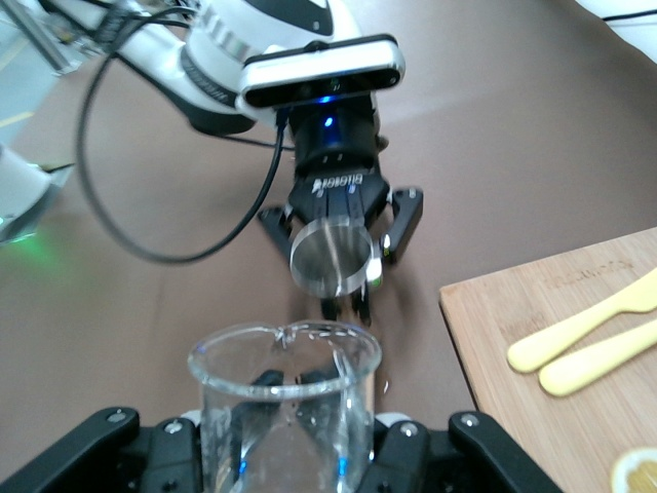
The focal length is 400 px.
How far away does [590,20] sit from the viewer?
0.566 m

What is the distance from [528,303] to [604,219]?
5.04 inches

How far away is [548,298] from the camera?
32.1 centimetres

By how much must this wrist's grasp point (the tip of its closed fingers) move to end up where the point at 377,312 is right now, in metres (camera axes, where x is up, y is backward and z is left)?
(-0.002, -0.217, -0.055)

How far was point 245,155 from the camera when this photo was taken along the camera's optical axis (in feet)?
2.001

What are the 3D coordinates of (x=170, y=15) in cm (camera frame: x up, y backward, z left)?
(20.6, -34.8, 14.2)

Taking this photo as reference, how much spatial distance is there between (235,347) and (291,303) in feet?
0.900

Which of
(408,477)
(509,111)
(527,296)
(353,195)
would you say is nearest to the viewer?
(408,477)

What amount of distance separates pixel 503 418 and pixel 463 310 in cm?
8.9

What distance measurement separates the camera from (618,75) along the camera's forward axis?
1.579 ft

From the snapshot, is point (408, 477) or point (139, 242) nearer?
point (408, 477)

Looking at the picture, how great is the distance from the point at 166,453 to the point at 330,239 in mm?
152

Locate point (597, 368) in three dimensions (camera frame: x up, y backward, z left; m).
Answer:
(-0.084, -0.274, -0.186)

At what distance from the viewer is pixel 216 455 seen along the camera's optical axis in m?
0.095

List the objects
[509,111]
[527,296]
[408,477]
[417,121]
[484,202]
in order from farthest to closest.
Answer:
[417,121]
[509,111]
[484,202]
[527,296]
[408,477]

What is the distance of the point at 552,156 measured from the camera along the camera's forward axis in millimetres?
434

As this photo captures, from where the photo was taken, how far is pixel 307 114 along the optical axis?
0.937ft

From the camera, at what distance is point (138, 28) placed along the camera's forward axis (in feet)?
1.100

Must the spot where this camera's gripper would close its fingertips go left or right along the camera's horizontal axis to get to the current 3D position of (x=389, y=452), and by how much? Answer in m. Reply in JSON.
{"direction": "right", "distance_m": 0.026}

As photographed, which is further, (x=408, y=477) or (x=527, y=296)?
(x=527, y=296)

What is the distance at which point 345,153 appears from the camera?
0.914ft

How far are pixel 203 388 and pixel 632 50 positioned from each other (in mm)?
640

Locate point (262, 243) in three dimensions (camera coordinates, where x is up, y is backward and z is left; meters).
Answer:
(0.005, -0.483, 0.083)

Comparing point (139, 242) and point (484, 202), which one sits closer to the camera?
point (484, 202)

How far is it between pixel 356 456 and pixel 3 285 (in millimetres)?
700

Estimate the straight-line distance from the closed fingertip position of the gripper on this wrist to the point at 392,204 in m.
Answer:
0.160

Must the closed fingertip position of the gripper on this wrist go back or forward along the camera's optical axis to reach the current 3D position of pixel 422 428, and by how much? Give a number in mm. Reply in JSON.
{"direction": "back", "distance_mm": 51}
